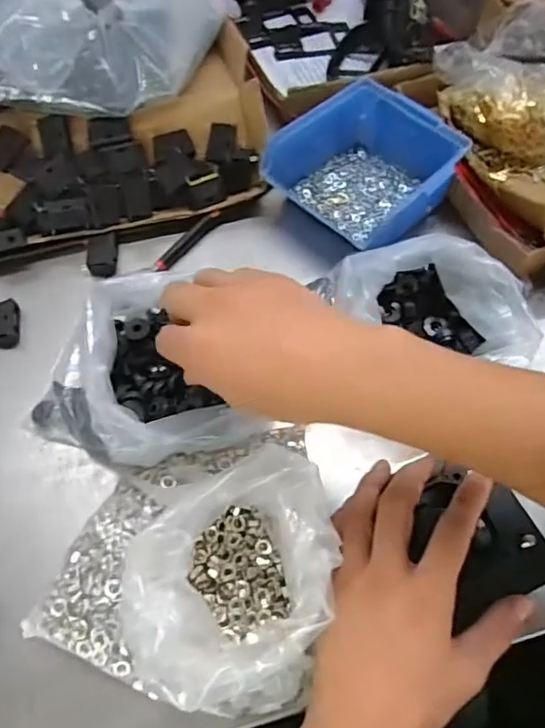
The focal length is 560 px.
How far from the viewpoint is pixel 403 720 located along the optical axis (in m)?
0.274

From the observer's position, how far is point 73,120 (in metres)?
0.478

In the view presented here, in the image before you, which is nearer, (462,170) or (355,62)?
(462,170)

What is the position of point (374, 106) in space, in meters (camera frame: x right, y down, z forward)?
(0.091, -0.231, 0.502)

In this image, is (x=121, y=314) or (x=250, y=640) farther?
(x=121, y=314)

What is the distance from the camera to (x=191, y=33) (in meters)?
0.440

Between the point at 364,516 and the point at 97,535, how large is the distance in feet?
0.547

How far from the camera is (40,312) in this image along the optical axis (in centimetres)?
46.0

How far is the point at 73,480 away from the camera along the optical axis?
15.51 inches

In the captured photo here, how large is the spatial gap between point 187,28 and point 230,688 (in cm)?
45.6

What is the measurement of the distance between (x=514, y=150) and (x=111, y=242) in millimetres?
373

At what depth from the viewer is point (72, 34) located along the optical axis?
415mm

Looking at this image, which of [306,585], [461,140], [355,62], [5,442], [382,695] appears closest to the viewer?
[382,695]

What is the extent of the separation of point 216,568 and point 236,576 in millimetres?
13

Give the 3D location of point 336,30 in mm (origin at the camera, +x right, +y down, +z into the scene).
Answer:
(73, -379, 638)

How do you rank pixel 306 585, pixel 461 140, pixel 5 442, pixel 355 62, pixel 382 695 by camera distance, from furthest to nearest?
pixel 355 62 > pixel 461 140 > pixel 5 442 > pixel 306 585 > pixel 382 695

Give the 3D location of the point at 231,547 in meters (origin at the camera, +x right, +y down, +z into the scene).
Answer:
(-0.026, 0.117, 0.357)

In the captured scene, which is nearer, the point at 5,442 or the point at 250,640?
the point at 250,640

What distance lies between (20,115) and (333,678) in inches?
18.93

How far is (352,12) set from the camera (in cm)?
65.6

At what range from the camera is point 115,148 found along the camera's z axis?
1.593 ft

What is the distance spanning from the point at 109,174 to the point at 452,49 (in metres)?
0.343

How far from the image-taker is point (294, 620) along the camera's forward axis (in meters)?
0.314
